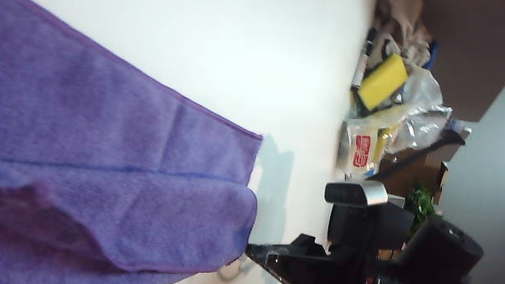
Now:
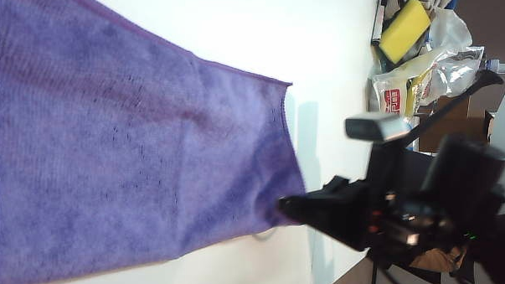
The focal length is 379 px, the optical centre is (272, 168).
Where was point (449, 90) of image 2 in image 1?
[415, 143]
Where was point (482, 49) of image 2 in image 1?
[450, 110]
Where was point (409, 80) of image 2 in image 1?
[380, 129]
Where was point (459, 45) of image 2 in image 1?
[430, 103]
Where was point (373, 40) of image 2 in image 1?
[352, 86]
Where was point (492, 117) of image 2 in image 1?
[446, 169]
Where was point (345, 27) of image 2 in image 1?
[330, 71]
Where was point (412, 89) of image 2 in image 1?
[382, 137]
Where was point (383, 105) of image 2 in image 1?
[354, 149]
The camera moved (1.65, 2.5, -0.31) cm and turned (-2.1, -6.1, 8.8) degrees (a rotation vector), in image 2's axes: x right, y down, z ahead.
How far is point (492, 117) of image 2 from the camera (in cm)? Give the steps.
Match in image 1: (446, 169)
Lens distortion: small
Without the rotation = (446, 169) rotated by (2.1, 6.1, -8.8) degrees = (495, 123)
Shift in y = 123 - 117 = 6 px, too small to triangulate
Depth by eye ~ 145.7 cm
